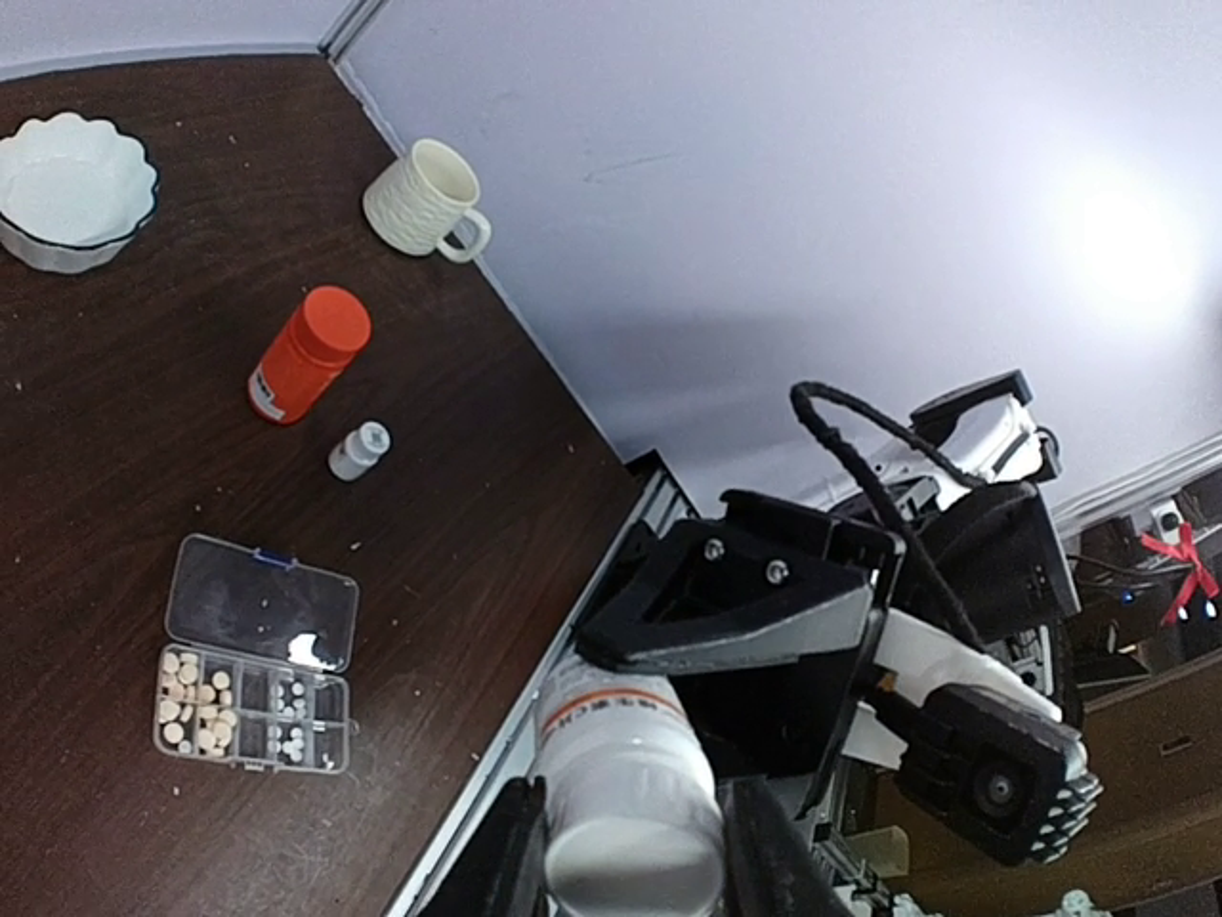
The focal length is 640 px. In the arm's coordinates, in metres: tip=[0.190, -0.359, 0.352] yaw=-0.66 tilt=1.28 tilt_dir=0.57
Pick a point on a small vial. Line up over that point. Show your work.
Small vial: pixel (358, 449)
Going straight down, the gripper lands at: (636, 810)
Offset right in the picture ≈ 0.028 m (measured in the arm's xy plane; from this camera angle, the point appears left of the landing spot)
Offset up in the picture ≈ 0.277 m
Picture right, in the arm's axes = (cos(yaw), sin(yaw)) = (cos(-0.66), sin(-0.66)) = (0.790, -0.613)
Picture up, in the arm's axes = (-sin(yaw), cos(yaw)) = (0.613, 0.790)
Move = offset right × picture right + offset up × picture up = 0.028 × (0.790, -0.613) + 0.277 × (0.613, 0.790) = (0.192, 0.202) m
Goal = tip + move = (0.190, -0.359) + (0.192, 0.202) = (0.382, -0.157) m
Distance to move = √(0.192² + 0.202²) = 0.279 m
Lined up to begin with (within 0.02 m)? 0.279 ≥ 0.02, so no
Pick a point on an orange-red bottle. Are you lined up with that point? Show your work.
Orange-red bottle: pixel (308, 352)
Going straight down, the gripper lands at: (636, 810)
Offset right in the picture ≈ -0.045 m
Offset up in the picture ≈ 0.283 m
Picture right, in the arm's axes = (cos(yaw), sin(yaw)) = (cos(-0.66), sin(-0.66)) = (0.790, -0.613)
Picture up, in the arm's axes = (-sin(yaw), cos(yaw)) = (0.613, 0.790)
Move = offset right × picture right + offset up × picture up = -0.045 × (0.790, -0.613) + 0.283 × (0.613, 0.790) = (0.138, 0.251) m
Goal = tip + move = (0.190, -0.359) + (0.138, 0.251) = (0.328, -0.108) m
Distance to move = √(0.138² + 0.251²) = 0.286 m
Lined up (within 0.02 m)? 0.286 ≥ 0.02, so no
